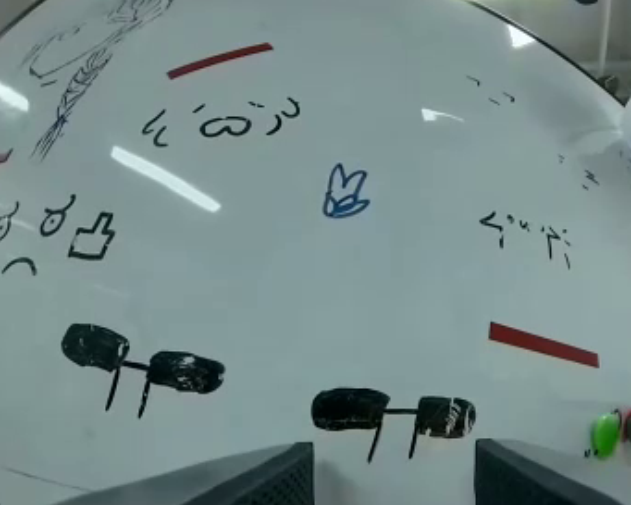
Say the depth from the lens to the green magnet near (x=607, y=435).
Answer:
0.088 m
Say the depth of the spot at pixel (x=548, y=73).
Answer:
0.306 m
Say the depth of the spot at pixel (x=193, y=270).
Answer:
0.129 m
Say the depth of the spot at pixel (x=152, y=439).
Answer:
0.097 m
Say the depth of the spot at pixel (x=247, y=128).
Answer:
0.169 m
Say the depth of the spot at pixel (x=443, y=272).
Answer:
0.139 m
